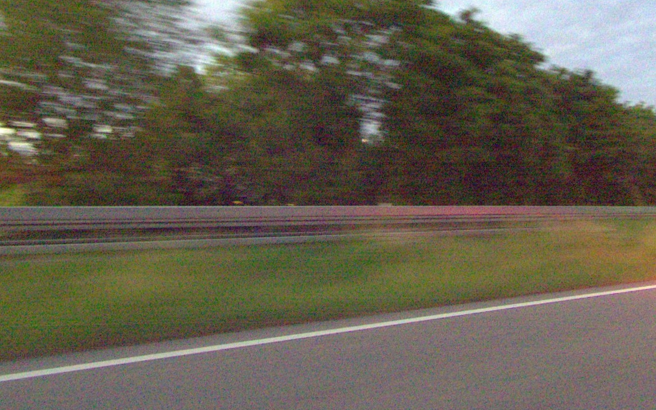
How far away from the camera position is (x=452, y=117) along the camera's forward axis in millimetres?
29265

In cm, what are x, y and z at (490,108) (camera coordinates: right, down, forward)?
(801, -463, 2754)

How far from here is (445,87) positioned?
26.9 meters

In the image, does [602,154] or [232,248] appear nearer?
[232,248]

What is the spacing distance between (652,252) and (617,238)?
827mm

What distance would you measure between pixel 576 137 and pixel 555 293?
1120 inches

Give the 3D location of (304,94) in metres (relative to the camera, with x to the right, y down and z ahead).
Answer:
(-1.27, -5.54, 27.94)

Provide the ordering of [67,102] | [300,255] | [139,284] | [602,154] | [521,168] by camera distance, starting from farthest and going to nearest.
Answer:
[521,168] → [602,154] → [67,102] → [300,255] → [139,284]

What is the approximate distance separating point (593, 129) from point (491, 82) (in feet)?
31.2

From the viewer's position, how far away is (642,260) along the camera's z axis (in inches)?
410

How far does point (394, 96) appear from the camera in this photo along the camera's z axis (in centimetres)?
2615

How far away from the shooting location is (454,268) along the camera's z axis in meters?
8.51

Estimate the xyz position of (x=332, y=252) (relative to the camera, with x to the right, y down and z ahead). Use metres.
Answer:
(0.05, 0.77, 9.21)

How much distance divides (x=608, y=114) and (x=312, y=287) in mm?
33100

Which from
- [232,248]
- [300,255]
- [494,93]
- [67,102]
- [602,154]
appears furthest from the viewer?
[602,154]

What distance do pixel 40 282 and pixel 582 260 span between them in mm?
8719

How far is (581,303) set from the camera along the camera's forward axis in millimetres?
7529

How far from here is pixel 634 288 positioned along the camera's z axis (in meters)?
8.94

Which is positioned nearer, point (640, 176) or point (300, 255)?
point (300, 255)

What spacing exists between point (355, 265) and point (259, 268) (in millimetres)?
1790

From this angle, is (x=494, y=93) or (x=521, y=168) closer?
(x=494, y=93)

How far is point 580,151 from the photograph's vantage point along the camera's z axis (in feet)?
109

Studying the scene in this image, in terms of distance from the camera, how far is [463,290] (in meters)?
7.56
